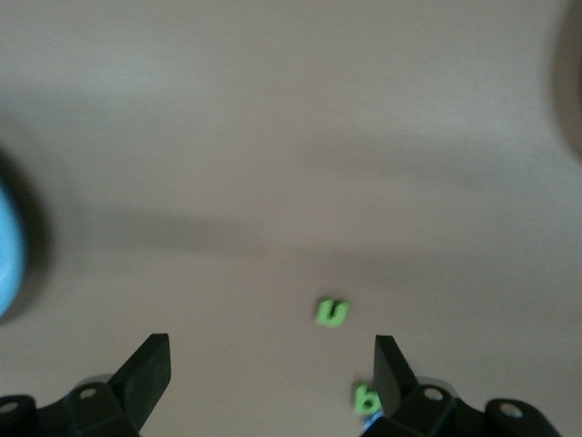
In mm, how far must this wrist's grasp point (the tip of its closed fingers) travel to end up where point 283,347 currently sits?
178

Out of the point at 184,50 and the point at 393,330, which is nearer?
the point at 184,50

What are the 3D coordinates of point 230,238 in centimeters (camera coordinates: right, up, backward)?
(-5.4, -1.4, -30.2)

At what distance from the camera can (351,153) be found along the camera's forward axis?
0.927ft

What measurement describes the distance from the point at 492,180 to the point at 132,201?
0.982 ft

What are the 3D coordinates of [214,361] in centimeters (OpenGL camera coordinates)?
(-7.6, -13.4, -33.7)

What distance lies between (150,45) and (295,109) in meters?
0.117

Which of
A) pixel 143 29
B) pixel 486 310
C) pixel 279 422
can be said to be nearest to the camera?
pixel 143 29

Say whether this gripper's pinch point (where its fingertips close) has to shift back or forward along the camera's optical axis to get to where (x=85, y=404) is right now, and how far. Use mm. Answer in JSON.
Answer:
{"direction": "back", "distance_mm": 65}

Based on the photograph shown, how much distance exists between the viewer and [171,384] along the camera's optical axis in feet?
1.128

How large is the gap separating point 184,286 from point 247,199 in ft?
0.324

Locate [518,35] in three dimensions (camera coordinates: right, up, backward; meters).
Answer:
(0.167, 0.139, -0.259)

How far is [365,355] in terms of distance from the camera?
337mm

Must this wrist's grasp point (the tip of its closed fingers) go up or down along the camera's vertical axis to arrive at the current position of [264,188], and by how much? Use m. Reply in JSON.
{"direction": "up", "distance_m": 0.090}

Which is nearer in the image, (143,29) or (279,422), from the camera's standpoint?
(143,29)

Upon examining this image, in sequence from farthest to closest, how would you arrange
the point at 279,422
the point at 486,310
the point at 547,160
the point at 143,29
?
the point at 279,422 > the point at 486,310 > the point at 547,160 > the point at 143,29

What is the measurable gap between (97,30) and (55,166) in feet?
0.362

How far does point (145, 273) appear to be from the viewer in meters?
0.310

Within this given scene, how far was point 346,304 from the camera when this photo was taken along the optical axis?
1.052 feet

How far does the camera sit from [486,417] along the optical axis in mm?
98

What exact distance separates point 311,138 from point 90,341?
27.7cm

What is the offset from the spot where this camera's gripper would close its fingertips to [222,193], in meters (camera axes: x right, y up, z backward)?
(-0.049, 0.086, -0.127)

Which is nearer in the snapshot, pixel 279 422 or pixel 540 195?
pixel 540 195

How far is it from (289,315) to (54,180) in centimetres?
23.0

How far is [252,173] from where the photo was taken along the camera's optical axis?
28.7 cm

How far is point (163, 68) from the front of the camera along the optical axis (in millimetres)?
264

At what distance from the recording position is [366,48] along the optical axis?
0.261m
